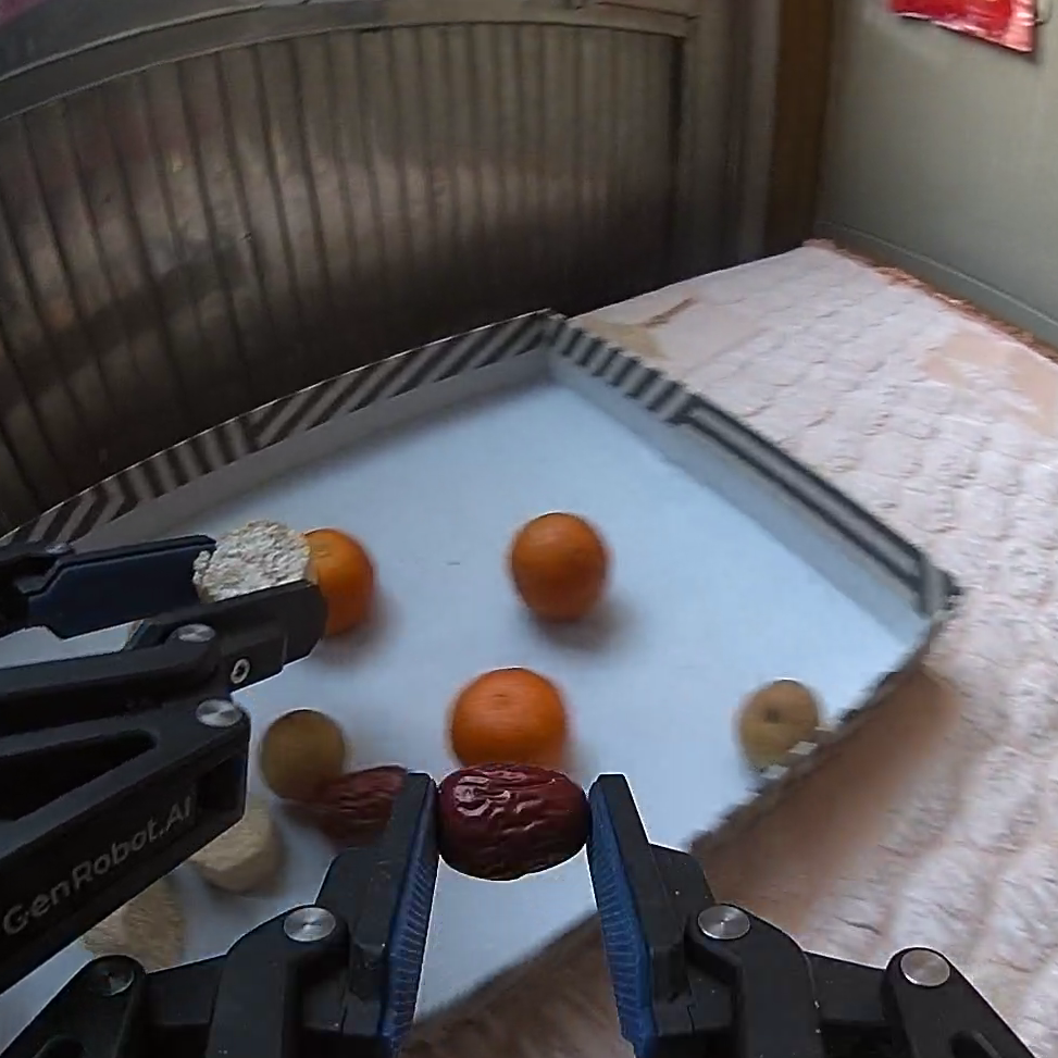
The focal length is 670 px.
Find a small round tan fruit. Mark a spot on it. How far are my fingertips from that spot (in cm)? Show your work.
Where the fingertips would meet: pixel (504, 811), depth ≈ 12.9 cm
Small round tan fruit: pixel (305, 749), depth ≈ 16.4 cm
Forward = object depth - fingertip depth = 16.4 - 12.9 = 3.5 cm
Right of the fingertips ≈ -5.1 cm
Down from the fingertips ≈ -0.5 cm
Total distance = √(forward² + right² + down²) = √(3.5² + (-5.1)² + (-0.5)²) = 6.2 cm
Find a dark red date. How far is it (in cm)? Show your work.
Position in the image: (509, 818)
Opposite edges: (513, 763), (513, 878)
Size in pixels = 878 - 763 = 115 px
Physical size ≈ 2.0 cm
Distance = focal length · physical size / size in pixels = 670 · 2.0 / 115 = 11.7 cm
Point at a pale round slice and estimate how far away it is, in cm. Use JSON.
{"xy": [244, 858], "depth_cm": 15.0}
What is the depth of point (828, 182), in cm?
58.0
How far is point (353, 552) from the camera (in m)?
0.20
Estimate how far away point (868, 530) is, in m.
0.19
